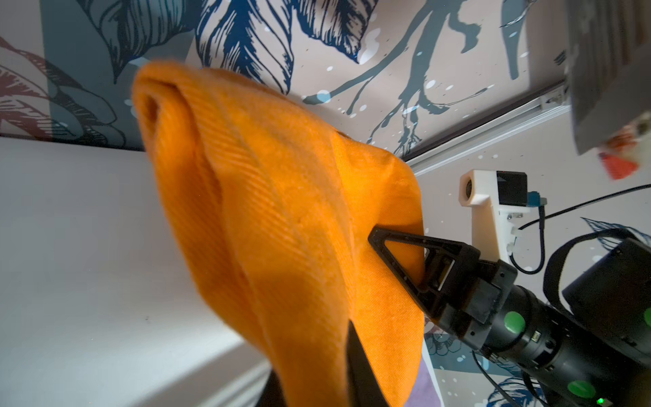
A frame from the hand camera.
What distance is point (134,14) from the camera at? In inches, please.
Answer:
6.6
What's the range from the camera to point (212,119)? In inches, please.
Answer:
3.0
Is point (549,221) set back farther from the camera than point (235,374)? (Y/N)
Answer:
Y
